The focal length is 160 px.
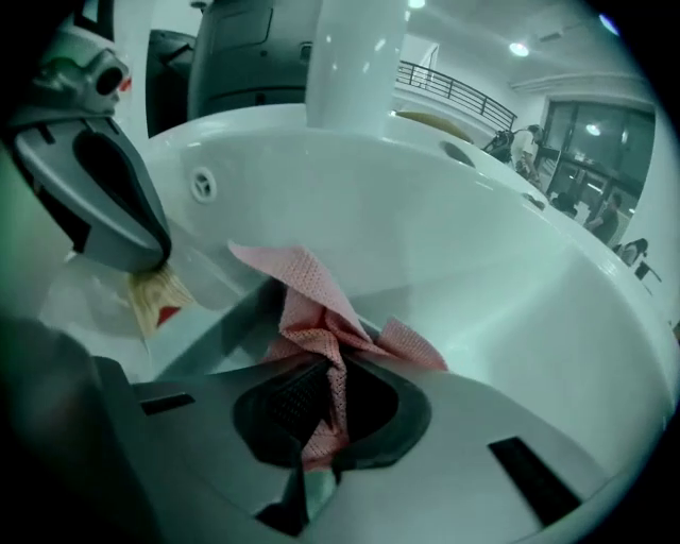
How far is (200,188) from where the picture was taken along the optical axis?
0.089 meters

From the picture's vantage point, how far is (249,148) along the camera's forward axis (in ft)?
0.240

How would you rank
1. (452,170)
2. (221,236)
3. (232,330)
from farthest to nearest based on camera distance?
(221,236) > (232,330) > (452,170)

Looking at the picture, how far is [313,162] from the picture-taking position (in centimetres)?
7.5

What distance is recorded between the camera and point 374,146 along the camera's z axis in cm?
6.7

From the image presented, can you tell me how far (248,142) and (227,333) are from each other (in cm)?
11.5

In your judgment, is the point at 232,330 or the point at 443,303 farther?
the point at 443,303

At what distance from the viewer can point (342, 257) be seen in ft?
0.337

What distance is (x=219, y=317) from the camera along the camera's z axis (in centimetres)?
7.8

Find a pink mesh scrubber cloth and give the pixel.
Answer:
(313,319)

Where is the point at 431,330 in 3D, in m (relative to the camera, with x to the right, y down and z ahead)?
(0.083, 0.055, 0.126)

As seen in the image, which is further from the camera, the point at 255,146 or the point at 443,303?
the point at 443,303

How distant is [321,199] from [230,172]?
0.064 metres

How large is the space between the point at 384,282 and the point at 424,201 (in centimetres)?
5.7

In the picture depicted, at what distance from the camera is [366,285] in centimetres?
11.1

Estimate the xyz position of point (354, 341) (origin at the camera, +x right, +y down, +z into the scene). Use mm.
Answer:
(11, 50, 104)

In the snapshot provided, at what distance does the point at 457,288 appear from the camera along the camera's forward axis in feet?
0.330
